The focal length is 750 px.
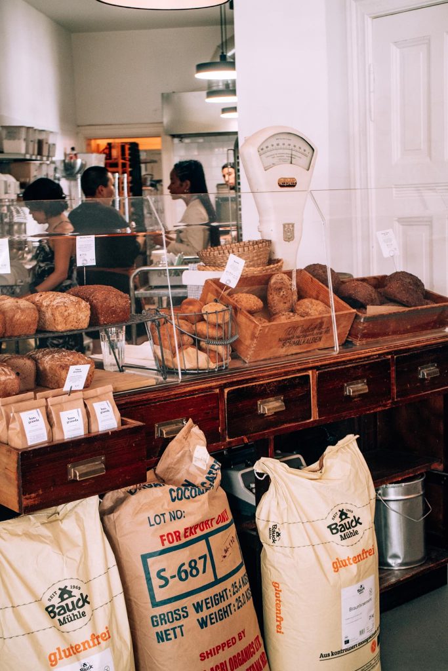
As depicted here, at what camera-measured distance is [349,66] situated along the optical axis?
134 inches

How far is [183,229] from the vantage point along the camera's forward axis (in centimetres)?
237

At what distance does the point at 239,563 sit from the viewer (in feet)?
6.30

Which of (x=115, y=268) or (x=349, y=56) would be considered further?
(x=349, y=56)

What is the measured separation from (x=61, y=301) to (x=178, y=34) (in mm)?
7540

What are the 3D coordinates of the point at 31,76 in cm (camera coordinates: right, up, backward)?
(-186, 250, -729)

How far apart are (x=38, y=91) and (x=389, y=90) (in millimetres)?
5056

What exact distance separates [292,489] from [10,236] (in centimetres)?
105

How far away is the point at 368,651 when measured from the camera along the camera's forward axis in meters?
2.04

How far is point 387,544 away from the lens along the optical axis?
2572 millimetres

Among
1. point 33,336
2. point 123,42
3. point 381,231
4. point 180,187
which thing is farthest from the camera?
point 123,42

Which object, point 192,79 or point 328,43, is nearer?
point 328,43

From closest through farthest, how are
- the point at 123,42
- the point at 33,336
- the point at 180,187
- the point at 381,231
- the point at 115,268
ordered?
1. the point at 33,336
2. the point at 115,268
3. the point at 381,231
4. the point at 180,187
5. the point at 123,42

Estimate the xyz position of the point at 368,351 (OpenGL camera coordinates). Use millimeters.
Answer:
(439, -49, -2285)

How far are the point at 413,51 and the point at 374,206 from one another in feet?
3.18

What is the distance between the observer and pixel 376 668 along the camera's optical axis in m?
2.08

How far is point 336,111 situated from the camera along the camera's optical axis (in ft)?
11.2

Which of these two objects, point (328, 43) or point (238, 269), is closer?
point (238, 269)

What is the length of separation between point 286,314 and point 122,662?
1039 mm

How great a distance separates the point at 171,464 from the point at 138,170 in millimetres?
7849

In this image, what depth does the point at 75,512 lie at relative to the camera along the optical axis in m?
1.69

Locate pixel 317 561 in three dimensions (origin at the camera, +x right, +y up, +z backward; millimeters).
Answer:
(240, -579, -1934)

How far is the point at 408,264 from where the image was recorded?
2.74 m
